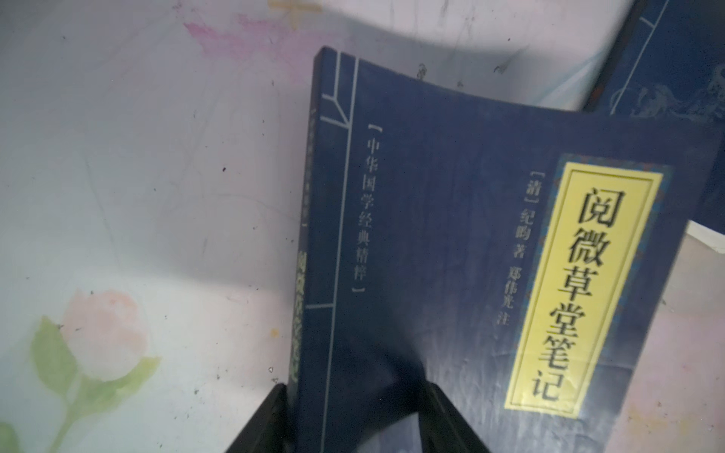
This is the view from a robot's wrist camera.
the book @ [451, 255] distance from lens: 9 cm.
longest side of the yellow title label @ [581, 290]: 9 cm.
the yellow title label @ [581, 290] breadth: 3 cm.
